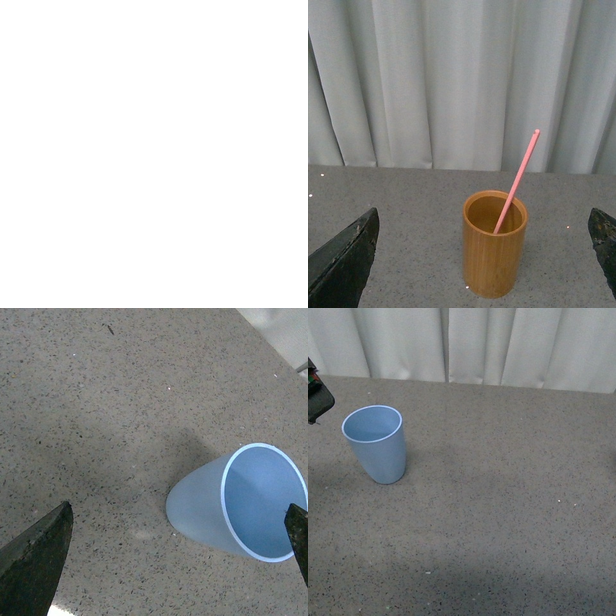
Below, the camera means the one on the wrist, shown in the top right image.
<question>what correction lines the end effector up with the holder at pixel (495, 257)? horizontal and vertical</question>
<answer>Right: 1.5 inches; down: 7.6 inches</answer>
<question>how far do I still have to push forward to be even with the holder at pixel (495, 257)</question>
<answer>5.2 inches</answer>
